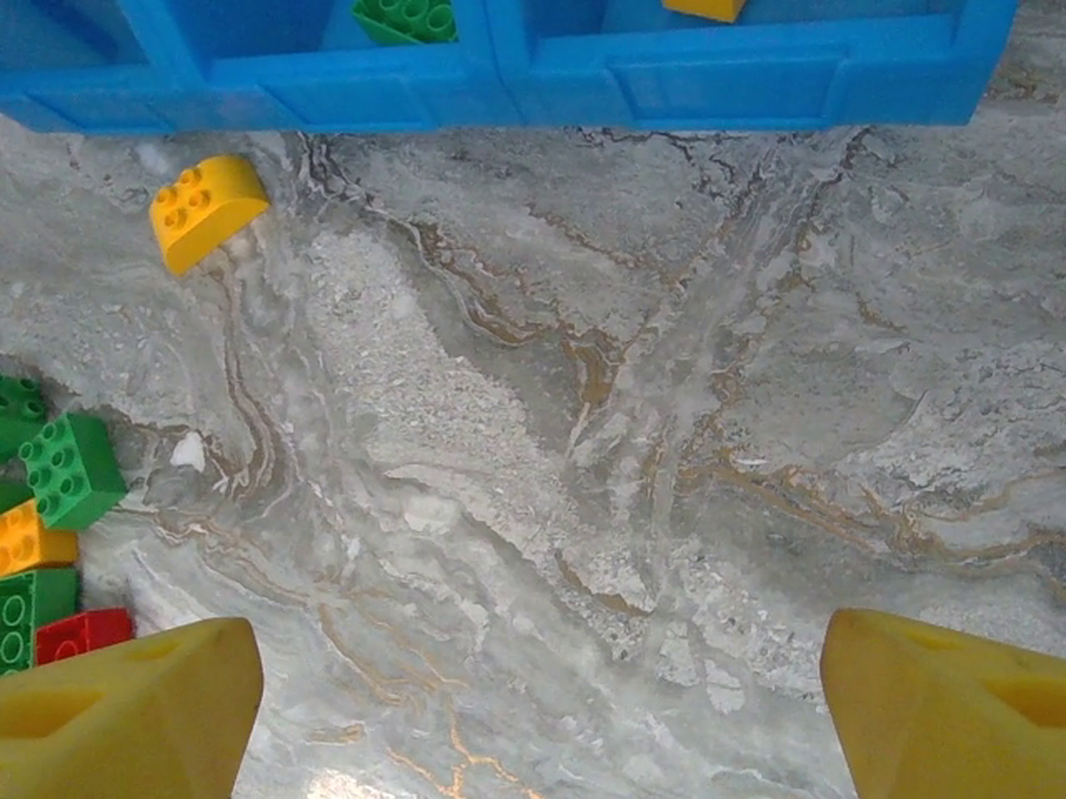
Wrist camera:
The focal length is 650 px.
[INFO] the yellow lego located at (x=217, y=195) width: 4 centimeters
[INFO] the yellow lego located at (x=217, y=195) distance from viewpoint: 31 centimeters
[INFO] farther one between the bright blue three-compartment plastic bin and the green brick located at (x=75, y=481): the green brick
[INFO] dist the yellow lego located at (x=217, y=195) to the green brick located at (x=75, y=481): 15 centimeters
